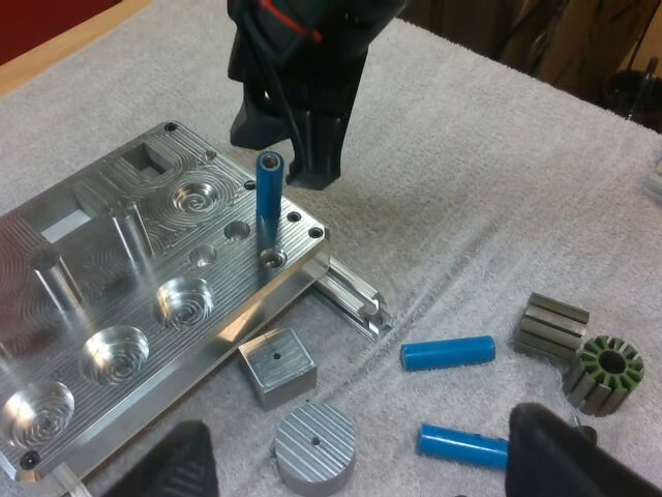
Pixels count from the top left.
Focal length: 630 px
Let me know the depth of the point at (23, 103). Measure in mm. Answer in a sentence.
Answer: The range from the camera to the point at (23, 103) is 618 mm.
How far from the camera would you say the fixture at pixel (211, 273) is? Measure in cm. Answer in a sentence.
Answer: The distance between the lens and the fixture at pixel (211, 273) is 42.4 cm.
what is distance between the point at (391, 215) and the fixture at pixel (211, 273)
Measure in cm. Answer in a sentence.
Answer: The actual distance between the point at (391, 215) and the fixture at pixel (211, 273) is close to 17.7 cm.
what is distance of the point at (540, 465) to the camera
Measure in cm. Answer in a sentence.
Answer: The point at (540, 465) is at a depth of 9.0 cm.
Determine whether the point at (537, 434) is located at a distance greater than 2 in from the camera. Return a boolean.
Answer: true
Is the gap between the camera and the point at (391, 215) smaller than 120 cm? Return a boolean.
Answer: true
